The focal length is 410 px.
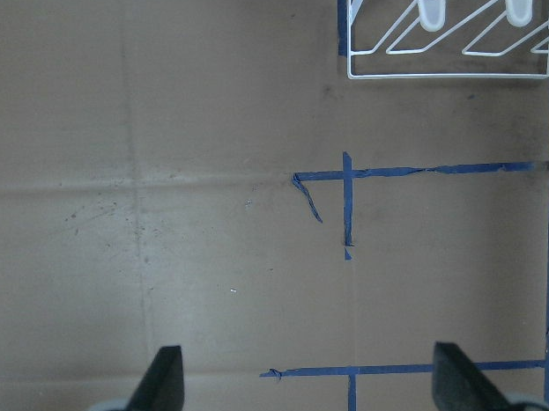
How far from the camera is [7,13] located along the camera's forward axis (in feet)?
1.550

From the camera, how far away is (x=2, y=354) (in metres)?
0.514

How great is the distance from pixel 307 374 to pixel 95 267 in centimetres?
29.2

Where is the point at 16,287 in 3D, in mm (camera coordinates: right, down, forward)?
(-319, 101, 504)

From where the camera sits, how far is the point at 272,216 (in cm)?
48.8

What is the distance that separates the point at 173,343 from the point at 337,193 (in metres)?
0.273

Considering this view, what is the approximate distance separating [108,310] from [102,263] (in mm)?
59

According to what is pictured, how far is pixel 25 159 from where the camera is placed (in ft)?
1.602

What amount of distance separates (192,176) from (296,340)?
0.236m

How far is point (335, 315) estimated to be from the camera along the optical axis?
497 mm

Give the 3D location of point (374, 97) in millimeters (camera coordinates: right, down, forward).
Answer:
(114, -125, 471)

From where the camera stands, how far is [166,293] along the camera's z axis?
19.69 inches

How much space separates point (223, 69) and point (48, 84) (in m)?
0.206

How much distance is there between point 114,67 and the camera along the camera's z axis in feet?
1.559

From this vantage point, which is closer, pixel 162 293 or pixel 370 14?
pixel 370 14

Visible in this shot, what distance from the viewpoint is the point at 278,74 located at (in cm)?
47.1

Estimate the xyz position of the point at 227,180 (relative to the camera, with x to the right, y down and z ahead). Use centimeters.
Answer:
(-5.5, -2.9, 48.5)

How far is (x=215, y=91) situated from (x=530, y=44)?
1.186ft

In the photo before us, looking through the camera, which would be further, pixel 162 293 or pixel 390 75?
pixel 162 293

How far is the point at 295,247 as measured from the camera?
0.491 meters
